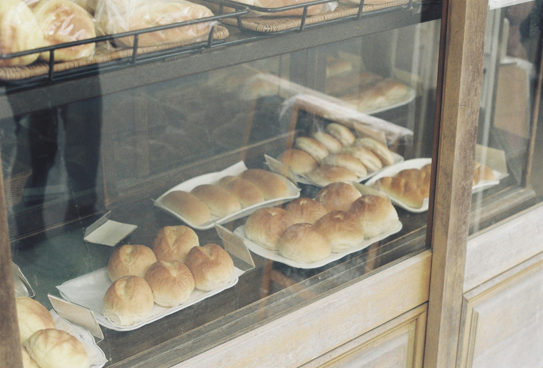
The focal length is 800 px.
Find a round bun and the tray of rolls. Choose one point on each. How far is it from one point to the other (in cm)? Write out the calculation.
Round bun: pixel (374, 214), depth ≈ 156.4 cm
Tray of rolls: pixel (322, 226), depth ≈ 153.2 cm
Difference across the image ≈ 10.6 cm
Depth difference = 156.4 - 153.2 = 3.2 cm
Total distance = √(difference across the image² + depth difference²) = √(10.6² + 3.2²) = 11.1 cm
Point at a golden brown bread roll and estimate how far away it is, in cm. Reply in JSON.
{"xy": [128, 300], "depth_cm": 131.3}
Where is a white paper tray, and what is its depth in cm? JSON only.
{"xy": [100, 285], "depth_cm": 136.0}
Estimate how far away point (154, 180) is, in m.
1.511
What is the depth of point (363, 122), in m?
1.747
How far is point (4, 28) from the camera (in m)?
1.063
